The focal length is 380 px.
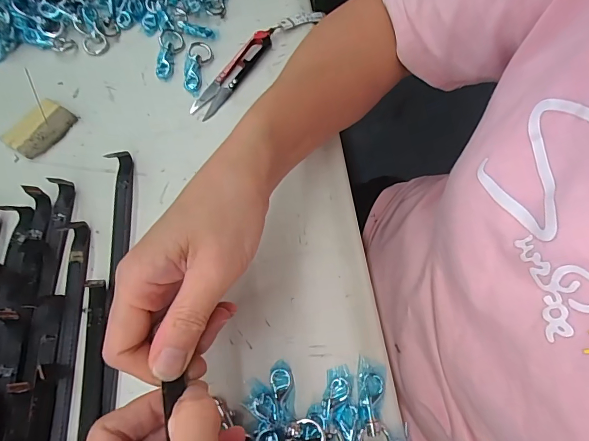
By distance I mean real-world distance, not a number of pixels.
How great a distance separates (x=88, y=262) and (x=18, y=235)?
59 millimetres

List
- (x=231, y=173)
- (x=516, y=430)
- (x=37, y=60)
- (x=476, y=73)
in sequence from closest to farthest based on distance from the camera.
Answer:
1. (x=231, y=173)
2. (x=516, y=430)
3. (x=476, y=73)
4. (x=37, y=60)

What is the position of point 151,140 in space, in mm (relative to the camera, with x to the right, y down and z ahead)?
(-124, -69, 331)

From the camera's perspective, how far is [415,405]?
327 mm

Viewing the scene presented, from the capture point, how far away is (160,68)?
35.8 centimetres

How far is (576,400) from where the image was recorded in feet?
0.593

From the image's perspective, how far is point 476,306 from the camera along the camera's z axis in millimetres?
247

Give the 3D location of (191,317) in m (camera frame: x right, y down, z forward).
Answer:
(-0.051, 0.048, 0.188)

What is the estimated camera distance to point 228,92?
1.132 feet

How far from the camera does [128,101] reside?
0.349 meters

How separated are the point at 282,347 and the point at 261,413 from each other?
4.3cm

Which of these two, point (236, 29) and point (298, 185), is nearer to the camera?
point (298, 185)

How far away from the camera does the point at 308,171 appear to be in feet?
1.019

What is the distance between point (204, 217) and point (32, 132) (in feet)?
0.797

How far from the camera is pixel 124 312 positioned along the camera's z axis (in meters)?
0.185

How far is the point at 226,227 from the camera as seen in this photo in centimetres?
19.1

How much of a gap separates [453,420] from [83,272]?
1.003 ft

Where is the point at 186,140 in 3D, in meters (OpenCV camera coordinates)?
(-0.094, -0.070, 0.331)

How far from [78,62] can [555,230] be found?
16.31 inches

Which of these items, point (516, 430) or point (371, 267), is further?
point (371, 267)

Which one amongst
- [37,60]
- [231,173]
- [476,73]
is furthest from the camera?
[37,60]

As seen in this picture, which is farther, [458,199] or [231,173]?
[458,199]

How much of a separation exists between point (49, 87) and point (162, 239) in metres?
0.265
